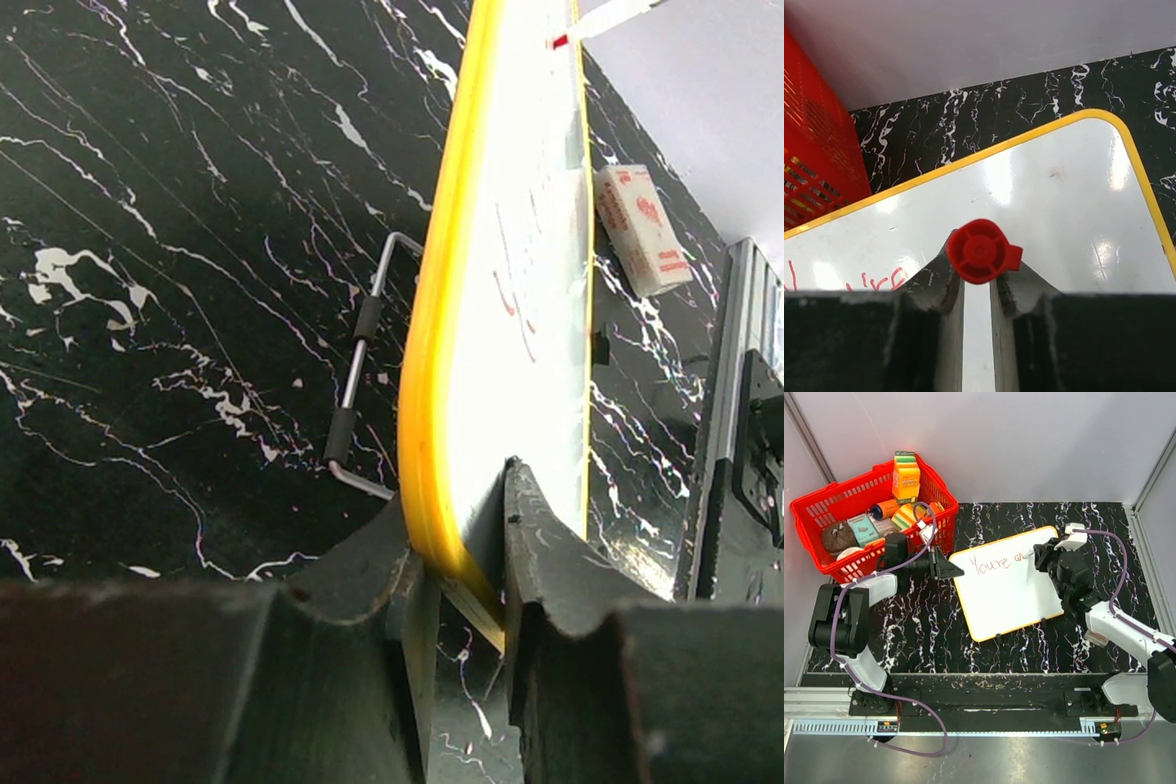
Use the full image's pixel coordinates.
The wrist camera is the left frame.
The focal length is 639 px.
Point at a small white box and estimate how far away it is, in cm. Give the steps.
Position in the image: (639, 231)
Edge pixels: (610, 166), (665, 291)
Apparent size = √((665 − 610)² + (291 − 166)²) = 137 px
Real size ≈ 11.7 cm
Distance from the camera = focal length × real size / apparent size = 639 × 11.7 / 137 = 54.6 cm
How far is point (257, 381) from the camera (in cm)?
27.2
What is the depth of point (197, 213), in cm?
27.8
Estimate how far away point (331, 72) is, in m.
0.367
